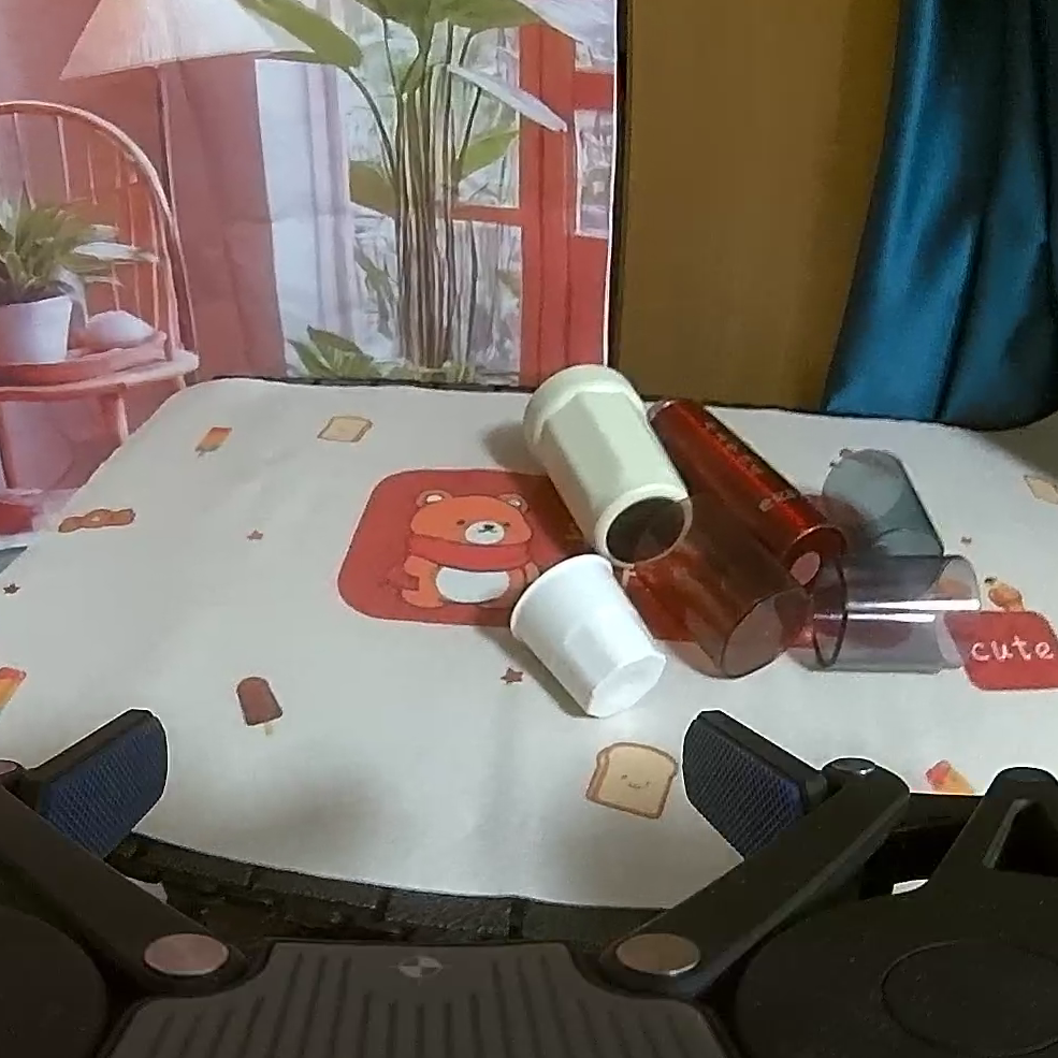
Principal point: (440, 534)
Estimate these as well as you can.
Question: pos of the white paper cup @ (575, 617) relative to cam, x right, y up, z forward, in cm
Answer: (7.6, -4.4, 39.7)

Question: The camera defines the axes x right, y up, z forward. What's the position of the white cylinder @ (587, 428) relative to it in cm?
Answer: (10.7, 6.7, 51.7)

